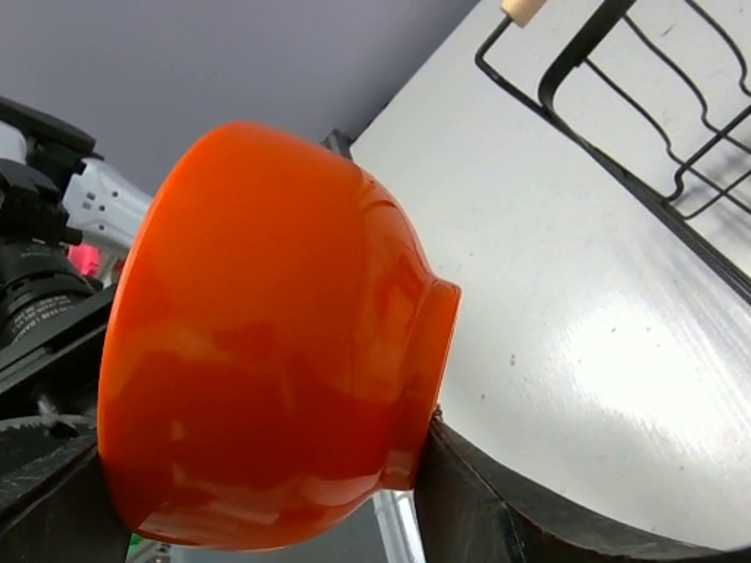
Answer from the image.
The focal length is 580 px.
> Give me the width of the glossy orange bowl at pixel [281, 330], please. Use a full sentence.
The span of the glossy orange bowl at pixel [281, 330] from edge to edge is 0.069 m.
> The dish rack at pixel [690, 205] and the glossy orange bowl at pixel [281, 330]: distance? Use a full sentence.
Measured in 3D, the distance from the dish rack at pixel [690, 205] to the glossy orange bowl at pixel [281, 330] is 0.415 m.
